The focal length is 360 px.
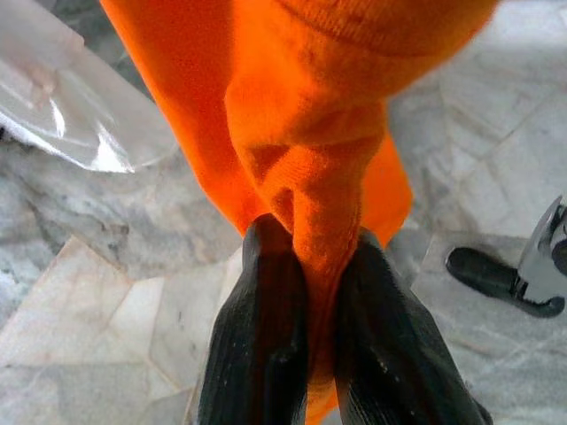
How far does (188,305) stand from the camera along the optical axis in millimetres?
748

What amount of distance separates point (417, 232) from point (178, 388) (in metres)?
0.566

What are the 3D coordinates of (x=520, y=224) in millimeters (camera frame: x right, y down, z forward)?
(450, 26, 677)

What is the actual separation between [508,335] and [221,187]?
69.5 cm

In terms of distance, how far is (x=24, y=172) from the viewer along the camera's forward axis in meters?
0.912

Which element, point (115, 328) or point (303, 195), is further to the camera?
point (115, 328)

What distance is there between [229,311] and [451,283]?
0.694 meters

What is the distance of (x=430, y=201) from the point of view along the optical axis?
71.4cm

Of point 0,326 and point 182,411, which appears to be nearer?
point 182,411

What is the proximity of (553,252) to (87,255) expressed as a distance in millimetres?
871

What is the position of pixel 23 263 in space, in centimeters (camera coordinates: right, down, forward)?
(-62.2, 12.5, 84.8)

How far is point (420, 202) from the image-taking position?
2.350 feet

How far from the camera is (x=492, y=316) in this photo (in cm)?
63.8

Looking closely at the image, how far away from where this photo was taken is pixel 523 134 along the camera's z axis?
727 mm

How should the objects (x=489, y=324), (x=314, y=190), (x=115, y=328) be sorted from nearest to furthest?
1. (x=314, y=190)
2. (x=489, y=324)
3. (x=115, y=328)

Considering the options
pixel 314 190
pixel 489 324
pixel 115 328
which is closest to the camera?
pixel 314 190

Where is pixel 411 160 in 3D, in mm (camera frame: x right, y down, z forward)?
(264, -105, 744)

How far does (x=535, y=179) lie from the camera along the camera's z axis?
69.8 cm

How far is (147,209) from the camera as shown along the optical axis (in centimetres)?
82.3

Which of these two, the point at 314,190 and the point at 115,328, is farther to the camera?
the point at 115,328

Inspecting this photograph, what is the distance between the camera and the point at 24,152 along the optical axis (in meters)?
0.927

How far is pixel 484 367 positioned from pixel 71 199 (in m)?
0.952
